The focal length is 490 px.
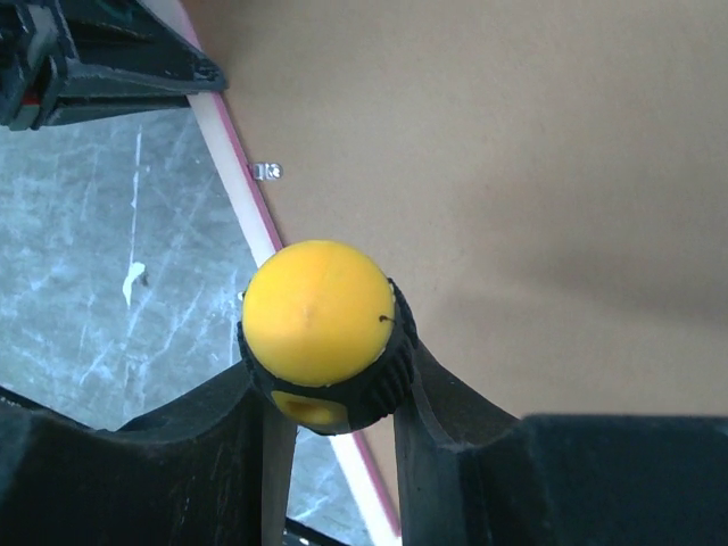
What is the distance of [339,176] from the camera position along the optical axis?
24.3 cm

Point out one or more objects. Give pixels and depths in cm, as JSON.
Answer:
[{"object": "brown backing board", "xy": [580, 171], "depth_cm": 20.7}, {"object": "yellow-capped screwdriver", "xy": [319, 312], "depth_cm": 8.0}]

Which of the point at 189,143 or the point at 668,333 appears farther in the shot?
the point at 189,143

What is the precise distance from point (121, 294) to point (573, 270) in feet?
0.90

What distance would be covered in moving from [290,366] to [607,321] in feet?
0.58

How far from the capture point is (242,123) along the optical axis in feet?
0.84

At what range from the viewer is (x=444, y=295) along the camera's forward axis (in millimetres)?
236

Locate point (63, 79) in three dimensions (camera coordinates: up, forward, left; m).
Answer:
(0.075, 0.189, 0.116)

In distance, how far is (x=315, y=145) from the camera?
0.24m

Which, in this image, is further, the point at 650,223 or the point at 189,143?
the point at 189,143

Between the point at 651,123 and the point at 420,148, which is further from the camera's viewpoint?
the point at 420,148

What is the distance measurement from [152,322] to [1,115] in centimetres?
14.9

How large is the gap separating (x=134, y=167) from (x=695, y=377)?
0.31 m

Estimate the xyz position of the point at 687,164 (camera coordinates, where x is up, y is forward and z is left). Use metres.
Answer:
(0.043, 0.194, -0.129)

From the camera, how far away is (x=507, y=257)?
0.732ft

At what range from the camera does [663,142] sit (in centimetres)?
19.6

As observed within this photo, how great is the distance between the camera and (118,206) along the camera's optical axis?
1.013 feet

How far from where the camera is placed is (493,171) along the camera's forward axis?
0.717ft
